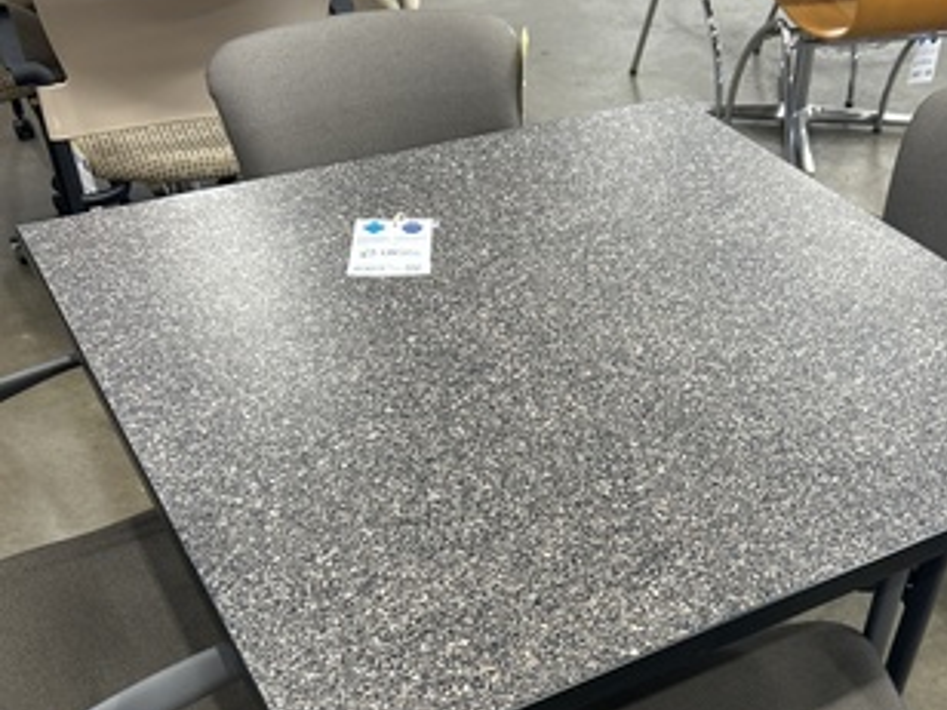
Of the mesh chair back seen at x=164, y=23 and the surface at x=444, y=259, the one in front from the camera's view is the surface at x=444, y=259.
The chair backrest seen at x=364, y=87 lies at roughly 229 cm from the camera.
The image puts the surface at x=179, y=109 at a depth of 268 cm.
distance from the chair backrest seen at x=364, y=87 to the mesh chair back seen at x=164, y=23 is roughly 44 cm
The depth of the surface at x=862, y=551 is 156 cm.
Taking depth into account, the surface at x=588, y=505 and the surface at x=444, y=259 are 47 cm apart.
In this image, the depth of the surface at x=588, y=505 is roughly 159 cm.
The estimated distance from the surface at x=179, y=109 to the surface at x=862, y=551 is 162 cm.
